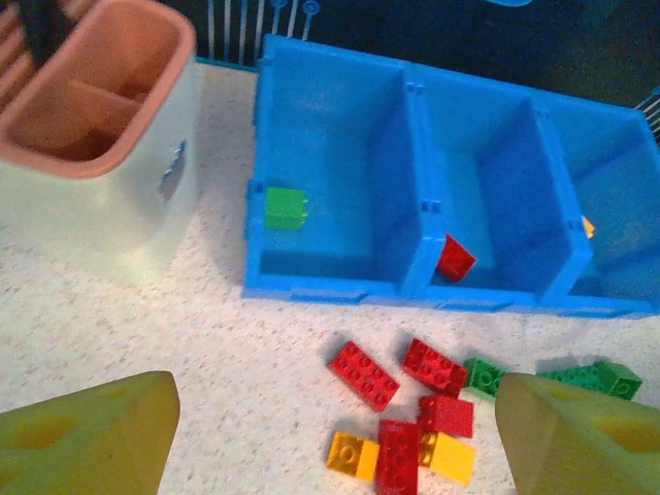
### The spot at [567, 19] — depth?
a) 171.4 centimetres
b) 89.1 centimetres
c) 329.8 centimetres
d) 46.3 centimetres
d)

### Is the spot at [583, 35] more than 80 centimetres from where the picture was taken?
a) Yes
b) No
b)

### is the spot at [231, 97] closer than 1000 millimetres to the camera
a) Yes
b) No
a)

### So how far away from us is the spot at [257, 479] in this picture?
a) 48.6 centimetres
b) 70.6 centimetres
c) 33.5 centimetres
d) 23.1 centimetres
c)

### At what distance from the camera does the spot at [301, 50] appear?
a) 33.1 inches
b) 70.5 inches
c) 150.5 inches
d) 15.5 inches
d)

